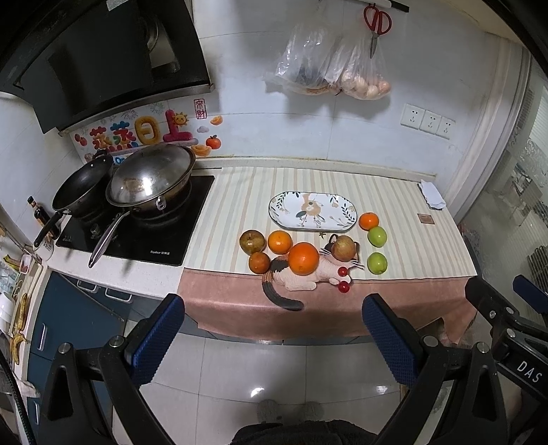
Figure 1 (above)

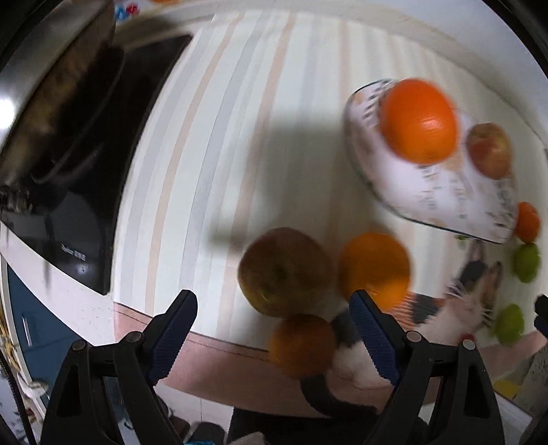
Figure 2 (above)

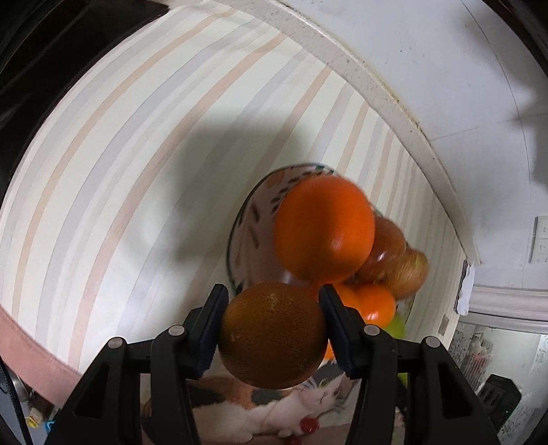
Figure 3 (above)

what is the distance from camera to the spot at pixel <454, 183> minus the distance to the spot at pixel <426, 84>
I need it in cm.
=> 12.5 centimeters
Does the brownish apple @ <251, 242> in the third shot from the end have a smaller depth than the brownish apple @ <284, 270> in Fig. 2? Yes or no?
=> No
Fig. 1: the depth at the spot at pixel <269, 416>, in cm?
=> 76.9 centimeters
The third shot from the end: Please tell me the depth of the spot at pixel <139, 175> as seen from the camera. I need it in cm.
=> 53.0 centimeters
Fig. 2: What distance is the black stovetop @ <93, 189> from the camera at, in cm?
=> 20.6 centimeters
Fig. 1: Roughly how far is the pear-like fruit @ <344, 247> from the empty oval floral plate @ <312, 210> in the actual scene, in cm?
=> 19.2 centimeters
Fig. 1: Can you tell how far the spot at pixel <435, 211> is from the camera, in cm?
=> 71.1 centimeters
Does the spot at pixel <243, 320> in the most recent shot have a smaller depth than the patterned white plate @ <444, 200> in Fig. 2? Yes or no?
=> Yes
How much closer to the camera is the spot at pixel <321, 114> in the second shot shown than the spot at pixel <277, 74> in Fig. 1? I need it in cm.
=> 26.1 centimeters
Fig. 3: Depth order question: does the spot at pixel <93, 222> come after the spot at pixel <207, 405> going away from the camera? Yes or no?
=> No
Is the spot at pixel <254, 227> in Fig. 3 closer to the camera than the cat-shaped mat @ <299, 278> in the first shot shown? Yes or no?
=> Yes
